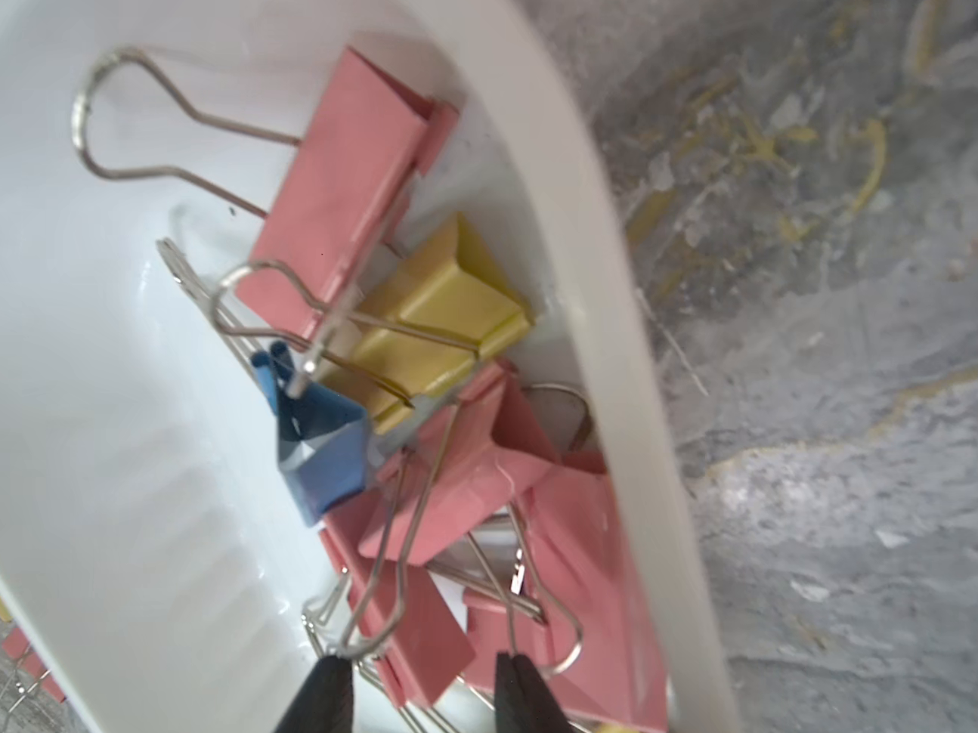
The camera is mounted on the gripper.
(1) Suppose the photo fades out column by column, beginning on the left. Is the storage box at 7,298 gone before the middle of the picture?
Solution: yes
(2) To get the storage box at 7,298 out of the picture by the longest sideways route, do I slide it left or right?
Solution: right
